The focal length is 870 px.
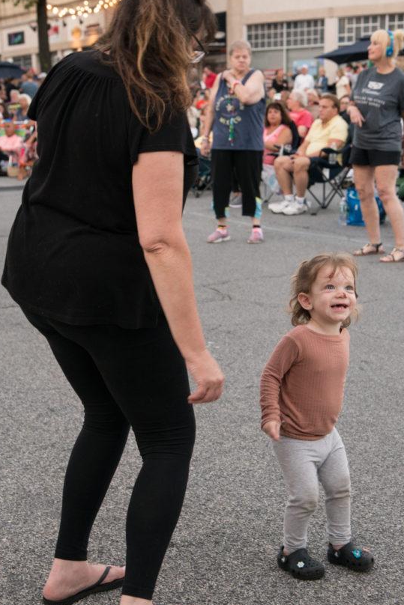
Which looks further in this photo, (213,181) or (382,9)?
(382,9)

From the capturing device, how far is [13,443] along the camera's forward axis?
12.8ft

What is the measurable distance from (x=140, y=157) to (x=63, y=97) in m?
0.31

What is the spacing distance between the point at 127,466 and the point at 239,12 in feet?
116

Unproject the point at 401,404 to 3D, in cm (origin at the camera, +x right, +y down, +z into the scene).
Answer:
(100, 51, 439)

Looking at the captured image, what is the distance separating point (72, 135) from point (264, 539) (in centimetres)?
159

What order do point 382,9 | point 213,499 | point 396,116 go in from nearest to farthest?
point 213,499 → point 396,116 → point 382,9

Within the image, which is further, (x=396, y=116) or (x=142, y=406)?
(x=396, y=116)

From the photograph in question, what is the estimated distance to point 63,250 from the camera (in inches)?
87.8

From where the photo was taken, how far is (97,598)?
2.69 metres

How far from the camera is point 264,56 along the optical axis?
36729 mm

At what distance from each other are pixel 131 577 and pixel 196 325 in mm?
720

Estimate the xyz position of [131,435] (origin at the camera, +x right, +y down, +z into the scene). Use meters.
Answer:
(-0.33, 0.62, 4.09)

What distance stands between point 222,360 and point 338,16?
3136 centimetres

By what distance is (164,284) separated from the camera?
7.01ft

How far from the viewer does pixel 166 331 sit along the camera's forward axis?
2299 millimetres

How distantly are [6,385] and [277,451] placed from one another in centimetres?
234

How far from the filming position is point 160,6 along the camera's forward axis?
83.1 inches

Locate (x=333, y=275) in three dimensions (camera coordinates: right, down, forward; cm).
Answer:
(42, -9, 277)

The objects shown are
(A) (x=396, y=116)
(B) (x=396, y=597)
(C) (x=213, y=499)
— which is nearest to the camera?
(B) (x=396, y=597)

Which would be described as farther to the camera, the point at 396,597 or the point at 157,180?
the point at 396,597

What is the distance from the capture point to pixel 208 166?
45.5 feet

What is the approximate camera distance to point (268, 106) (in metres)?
12.9
